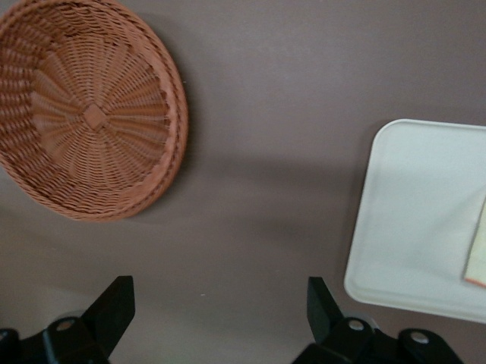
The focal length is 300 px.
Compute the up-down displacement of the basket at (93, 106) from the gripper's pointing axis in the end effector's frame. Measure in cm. up by 12.1
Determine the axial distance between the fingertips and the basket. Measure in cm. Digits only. 27.9
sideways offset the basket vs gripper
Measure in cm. left by 20.2
